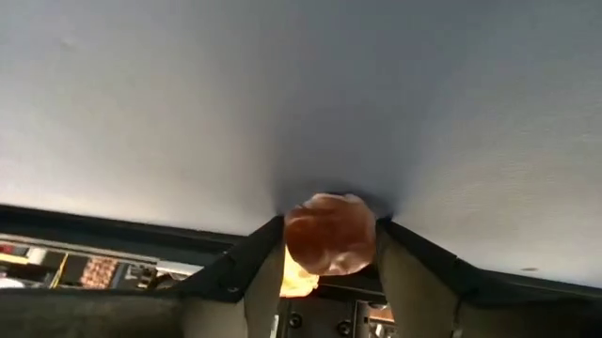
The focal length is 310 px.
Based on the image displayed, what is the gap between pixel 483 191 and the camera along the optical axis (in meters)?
0.08

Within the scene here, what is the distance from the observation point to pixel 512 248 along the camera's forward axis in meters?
0.12

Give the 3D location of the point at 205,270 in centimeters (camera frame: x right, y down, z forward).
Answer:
(-2.1, 2.1, 6.4)

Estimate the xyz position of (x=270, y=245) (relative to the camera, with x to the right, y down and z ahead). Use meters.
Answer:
(-0.009, 0.019, 0.078)

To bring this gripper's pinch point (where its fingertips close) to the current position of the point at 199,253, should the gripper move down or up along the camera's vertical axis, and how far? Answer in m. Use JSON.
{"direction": "down", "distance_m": 0.024}

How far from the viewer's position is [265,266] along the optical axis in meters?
0.07

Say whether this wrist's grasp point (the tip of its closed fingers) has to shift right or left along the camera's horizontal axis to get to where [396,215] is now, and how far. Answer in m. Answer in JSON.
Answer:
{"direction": "right", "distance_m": 0.022}

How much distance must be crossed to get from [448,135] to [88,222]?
0.19 meters

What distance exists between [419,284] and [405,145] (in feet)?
0.11

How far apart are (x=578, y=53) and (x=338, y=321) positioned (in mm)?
127

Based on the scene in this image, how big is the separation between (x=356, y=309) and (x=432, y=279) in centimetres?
8.4

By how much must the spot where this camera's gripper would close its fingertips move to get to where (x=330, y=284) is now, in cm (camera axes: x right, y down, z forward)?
(0.3, 3.4, 3.5)

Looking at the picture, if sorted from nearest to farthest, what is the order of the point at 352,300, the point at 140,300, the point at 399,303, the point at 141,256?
the point at 140,300 → the point at 399,303 → the point at 352,300 → the point at 141,256

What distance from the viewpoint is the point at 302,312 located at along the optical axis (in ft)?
0.46

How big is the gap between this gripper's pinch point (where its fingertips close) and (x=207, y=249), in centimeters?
8.4

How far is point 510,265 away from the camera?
14.1 cm

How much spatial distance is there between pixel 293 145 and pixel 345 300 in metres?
0.09

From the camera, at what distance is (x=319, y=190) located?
0.10 meters

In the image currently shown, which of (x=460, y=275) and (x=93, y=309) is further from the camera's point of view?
(x=460, y=275)

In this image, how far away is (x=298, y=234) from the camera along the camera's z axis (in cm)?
9.3

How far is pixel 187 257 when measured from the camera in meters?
0.16

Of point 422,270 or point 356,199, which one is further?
point 356,199

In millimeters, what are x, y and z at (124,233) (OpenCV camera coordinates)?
(-99, 34, 167)

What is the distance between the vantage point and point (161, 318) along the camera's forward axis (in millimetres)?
35

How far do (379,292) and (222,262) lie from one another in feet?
0.33

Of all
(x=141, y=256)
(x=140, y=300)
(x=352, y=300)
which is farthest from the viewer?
(x=141, y=256)

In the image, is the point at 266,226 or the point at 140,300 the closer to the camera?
the point at 140,300
